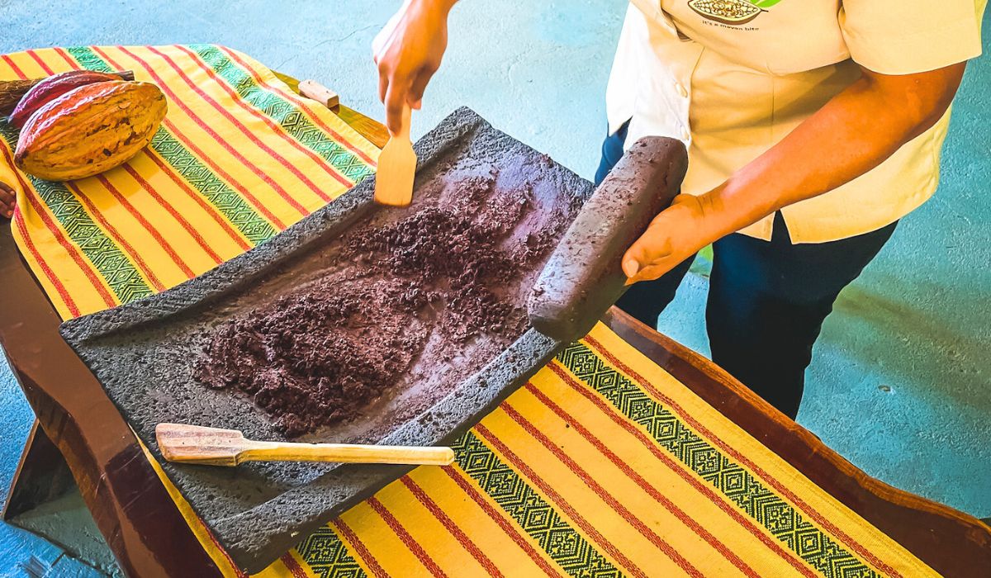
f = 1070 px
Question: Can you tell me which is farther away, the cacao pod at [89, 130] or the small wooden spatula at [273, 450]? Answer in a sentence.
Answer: Between the cacao pod at [89, 130] and the small wooden spatula at [273, 450], the greater distance from the camera belongs to the cacao pod.

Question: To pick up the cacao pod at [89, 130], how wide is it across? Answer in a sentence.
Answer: The width of the cacao pod at [89, 130] is 9.0 cm.

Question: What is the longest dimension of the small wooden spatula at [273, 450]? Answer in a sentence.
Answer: The true length of the small wooden spatula at [273, 450], not its pixel size, is 23.3 cm.

